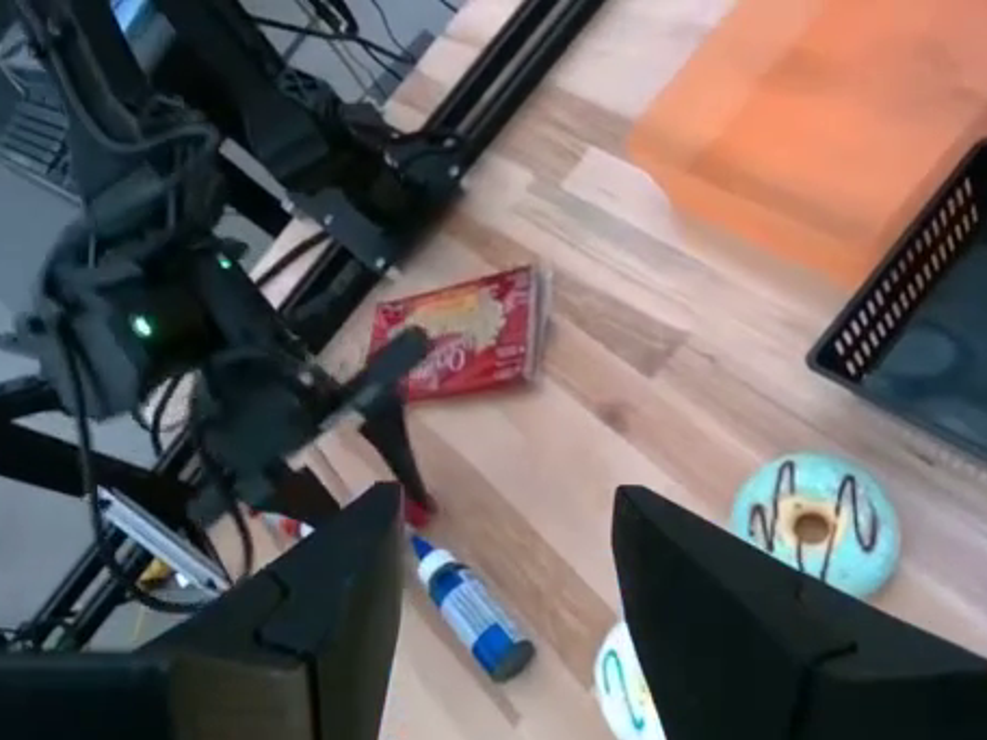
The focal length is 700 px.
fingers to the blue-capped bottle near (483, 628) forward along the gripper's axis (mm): 272
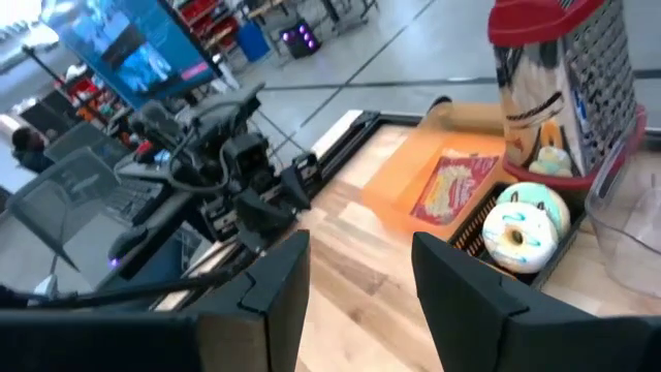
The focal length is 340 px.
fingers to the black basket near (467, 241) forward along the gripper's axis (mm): 289
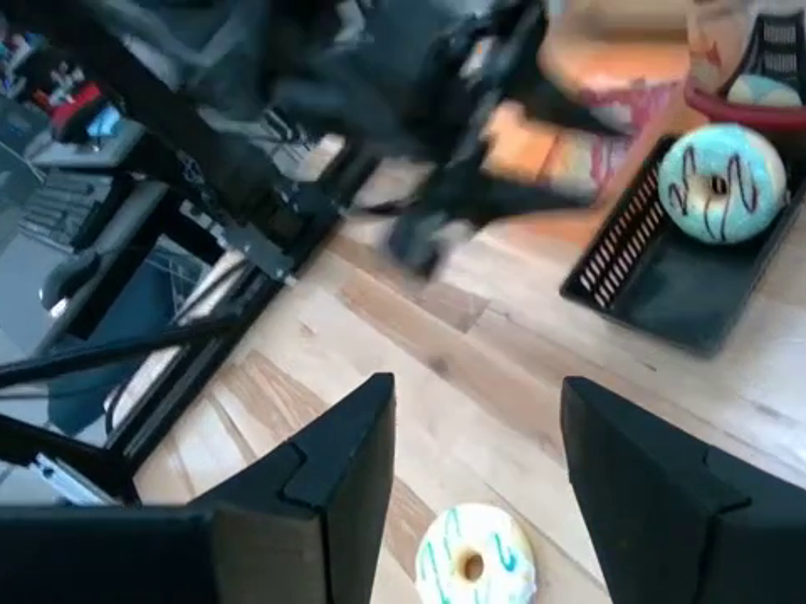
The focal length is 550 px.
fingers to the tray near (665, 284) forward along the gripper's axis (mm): 297
